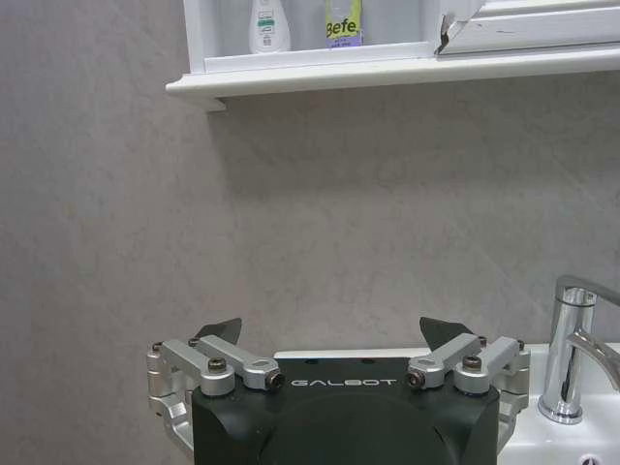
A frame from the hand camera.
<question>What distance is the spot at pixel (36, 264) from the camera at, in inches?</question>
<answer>Approximately 16 in.</answer>
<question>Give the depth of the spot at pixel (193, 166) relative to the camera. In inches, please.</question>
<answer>Approximately 15 in.</answer>
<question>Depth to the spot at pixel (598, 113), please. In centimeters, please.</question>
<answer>Approximately 35 cm.</answer>
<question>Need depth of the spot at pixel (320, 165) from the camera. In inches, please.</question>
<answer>Approximately 15 in.</answer>
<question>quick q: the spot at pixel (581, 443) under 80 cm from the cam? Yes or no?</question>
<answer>Yes.</answer>
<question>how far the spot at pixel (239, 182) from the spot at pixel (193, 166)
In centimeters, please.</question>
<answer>Approximately 5 cm.</answer>
